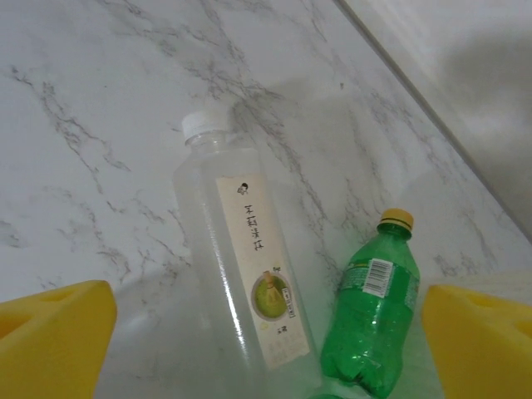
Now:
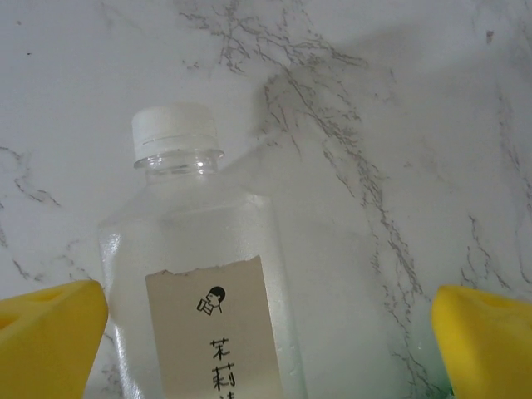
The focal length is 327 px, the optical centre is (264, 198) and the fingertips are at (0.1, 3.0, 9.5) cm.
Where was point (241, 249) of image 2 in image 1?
[250, 168]
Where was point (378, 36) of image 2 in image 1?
[287, 83]
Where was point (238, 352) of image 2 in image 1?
[257, 211]
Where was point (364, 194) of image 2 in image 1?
[290, 165]
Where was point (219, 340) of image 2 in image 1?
[248, 205]
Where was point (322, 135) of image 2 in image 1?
[265, 134]
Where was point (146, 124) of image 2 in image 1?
[190, 120]
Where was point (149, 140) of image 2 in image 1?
[192, 128]
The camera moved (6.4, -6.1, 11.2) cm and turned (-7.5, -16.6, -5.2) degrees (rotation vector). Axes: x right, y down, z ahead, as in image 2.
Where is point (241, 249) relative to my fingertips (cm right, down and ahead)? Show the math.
Match in image 1: (250, 168)
Lens distortion: small
With the camera's turn undone = (250, 168) rotated by (7.5, 16.6, 5.2) degrees = (352, 125)
Disparity in y = 125 - 249 = -124 px
Pixels from centre = 125 - 198 = -73 px
Depth = (focal length * move down - pixels from centre * move ahead) / disparity = (327 * (-6.1) - (-73) * 11.2) / (-124) = (-1994.7 - (-817.6)) / (-124) = -1177.1 / (-124) = 9.5 cm
Right of the camera = (x - centre x) * depth / focal length = (241 - 264) * 9.5 / 327 = -0.7 cm
Down from the camera = (y - centre y) * depth / focal length = (249 - 198) * 9.5 / 327 = 1.5 cm
Offset = (right, down, depth) - fingertips = (-0.7, 1.5, 9.5) - (0.1, 3.0, 9.5) = (-0.8, -1.5, 0.0) cm
Would the fingertips close on that exact spot? maybe
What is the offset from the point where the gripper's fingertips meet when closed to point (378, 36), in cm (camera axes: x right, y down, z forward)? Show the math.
Match in image 1: (287, 83)
Lens distortion: small
With the camera's turn undone = (287, 83) rotated by (7.5, 16.6, 5.2) degrees = (406, 29)
Disparity in x = 406 - 378 = 28 px
Pixels from centre = 406 - 264 = 142 px
Depth = (focal length * move right - pixels from centre * move ahead) / disparity = (327 * 6.4 - 142 * 11.2) / 28 = (2092.8 - 1590.4) / 28 = 502.4 / 28 = 17.9 cm
Right of the camera = (x - centre x) * depth / focal length = (378 - 264) * 17.9 / 327 = 6.2 cm
Down from the camera = (y - centre y) * depth / focal length = (36 - 198) * 17.9 / 327 = -8.9 cm
Offset = (right, down, depth) - fingertips = (6.2, -8.9, 17.9) - (0.1, 3.0, 9.5) = (6.1, -11.9, 8.4) cm
Would the fingertips close on that exact spot? no
